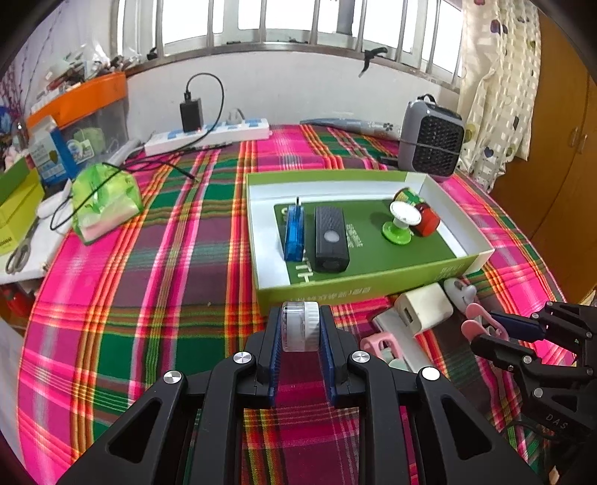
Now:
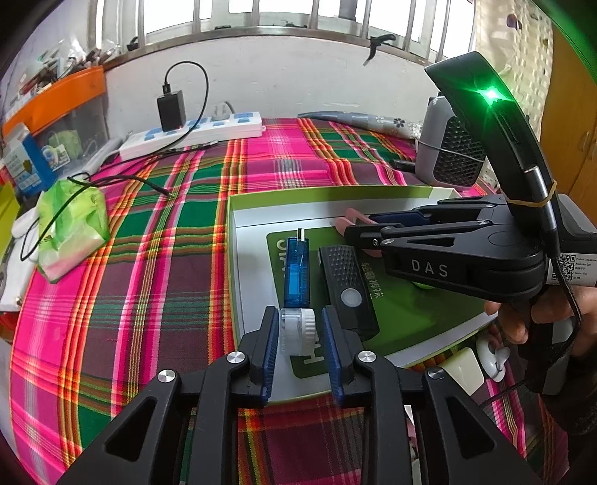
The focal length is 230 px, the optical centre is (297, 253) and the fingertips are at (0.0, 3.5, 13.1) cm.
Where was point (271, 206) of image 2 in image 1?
[277, 184]
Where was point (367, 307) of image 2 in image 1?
[343, 244]
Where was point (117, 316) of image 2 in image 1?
[151, 261]
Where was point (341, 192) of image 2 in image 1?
[331, 174]
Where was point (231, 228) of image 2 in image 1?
[247, 199]
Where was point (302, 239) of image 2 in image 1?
[299, 204]
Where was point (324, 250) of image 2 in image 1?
[317, 209]
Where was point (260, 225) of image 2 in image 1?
[269, 199]
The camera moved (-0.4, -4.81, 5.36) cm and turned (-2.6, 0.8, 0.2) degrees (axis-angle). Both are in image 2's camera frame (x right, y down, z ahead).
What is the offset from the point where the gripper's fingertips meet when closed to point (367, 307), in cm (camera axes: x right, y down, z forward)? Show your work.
Match in image 1: (343, 244)
Lens distortion: small
Without the rotation = (343, 244) rotated by (2.6, -0.8, -0.2) degrees = (340, 233)
Shift in y = 233 - 307 = -74 px
Pixels from centre = 233 - 253 = -20 px
Depth = (focal length × move down - pixels from centre × move ahead) / shift = (230 × (-4.81) - (-20) × 5.36) / (-74) = (-1106.3 - (-107.2)) / (-74) = -999.1 / (-74) = 13.5 cm
Right of the camera ≈ 4.3 cm
Down from the camera ≈ 3.3 cm
From the fingertips = (right, down, depth) - fingertips = (4.3, 3.3, 13.5) - (0.0, 3.5, 13.1) = (4.3, -0.2, 0.4) cm
Would the fingertips close on that exact spot? maybe
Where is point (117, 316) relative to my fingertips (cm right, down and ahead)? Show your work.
Match in image 1: (151, 261)
Lens distortion: too large to triangulate
Depth by eye ≈ 12.9 cm
Right of the camera ≈ -13.5 cm
Down from the camera ≈ 4.7 cm
From the fingertips = (right, down, depth) - fingertips = (-13.5, 4.7, 12.9) - (0.0, 3.5, 13.1) = (-13.5, 1.2, -0.2) cm
Would the fingertips close on that exact spot? no
